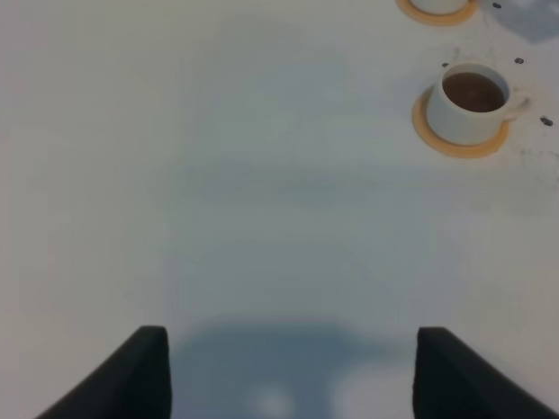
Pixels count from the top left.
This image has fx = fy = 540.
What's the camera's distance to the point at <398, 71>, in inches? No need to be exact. roughly 18 inches
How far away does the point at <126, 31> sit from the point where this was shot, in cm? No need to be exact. roughly 47 centimeters
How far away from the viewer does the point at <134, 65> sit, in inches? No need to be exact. roughly 18 inches
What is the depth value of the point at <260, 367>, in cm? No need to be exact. roughly 31 centimeters
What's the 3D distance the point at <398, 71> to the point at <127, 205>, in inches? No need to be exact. roughly 9 inches
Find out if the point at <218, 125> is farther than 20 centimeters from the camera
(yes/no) yes
